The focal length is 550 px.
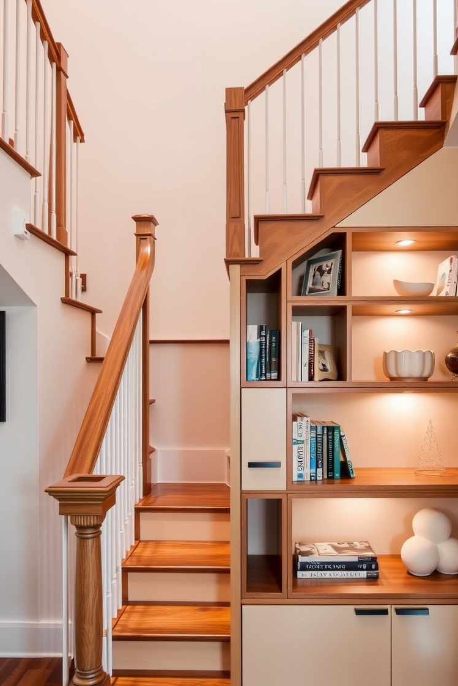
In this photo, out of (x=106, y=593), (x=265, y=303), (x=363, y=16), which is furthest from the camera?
(x=363, y=16)

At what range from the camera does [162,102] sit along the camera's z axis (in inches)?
153

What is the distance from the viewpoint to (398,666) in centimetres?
207

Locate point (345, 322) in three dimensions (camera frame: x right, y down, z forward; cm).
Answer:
(46, -8, 218)

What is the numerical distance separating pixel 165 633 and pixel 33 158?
274 centimetres

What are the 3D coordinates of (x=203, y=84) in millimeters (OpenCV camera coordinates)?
(-171, -1771, 3875)

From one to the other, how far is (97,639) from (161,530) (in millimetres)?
897

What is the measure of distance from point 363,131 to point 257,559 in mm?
2828

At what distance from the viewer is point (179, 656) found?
86.8 inches

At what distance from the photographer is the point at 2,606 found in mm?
2730

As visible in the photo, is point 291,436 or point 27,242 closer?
point 291,436

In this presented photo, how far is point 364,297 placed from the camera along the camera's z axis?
2.17 m

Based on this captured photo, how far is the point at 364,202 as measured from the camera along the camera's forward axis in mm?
2234

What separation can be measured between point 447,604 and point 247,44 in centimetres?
362

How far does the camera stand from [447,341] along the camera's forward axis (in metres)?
2.50

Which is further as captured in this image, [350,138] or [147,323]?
[350,138]

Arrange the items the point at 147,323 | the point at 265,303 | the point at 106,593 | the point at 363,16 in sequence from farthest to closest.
the point at 363,16
the point at 147,323
the point at 265,303
the point at 106,593

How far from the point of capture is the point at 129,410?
2558mm

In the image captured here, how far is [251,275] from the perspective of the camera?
2.22m

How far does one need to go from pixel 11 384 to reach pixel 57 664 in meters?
1.39

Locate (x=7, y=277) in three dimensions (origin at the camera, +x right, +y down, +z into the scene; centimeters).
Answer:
(-100, -30, 252)

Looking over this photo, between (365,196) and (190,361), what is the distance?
175 centimetres
